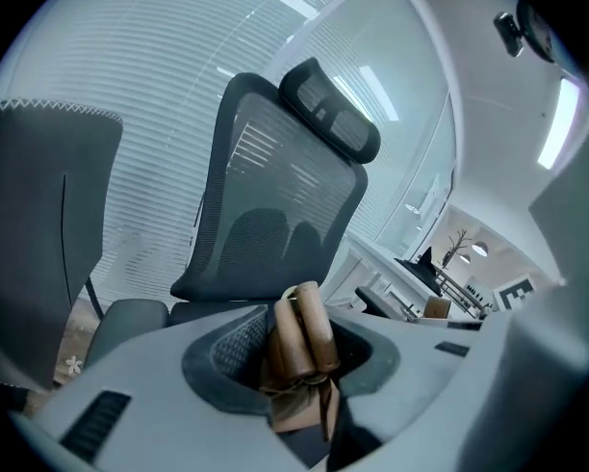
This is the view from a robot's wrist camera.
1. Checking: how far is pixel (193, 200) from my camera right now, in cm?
approximately 40.7 cm
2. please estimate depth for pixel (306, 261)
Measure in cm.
approximately 45.9 cm
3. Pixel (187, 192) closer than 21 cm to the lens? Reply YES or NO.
NO
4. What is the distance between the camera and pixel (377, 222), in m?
approximately 0.943 m
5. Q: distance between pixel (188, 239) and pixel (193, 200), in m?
approximately 0.152 m
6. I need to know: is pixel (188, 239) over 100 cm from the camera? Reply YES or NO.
NO
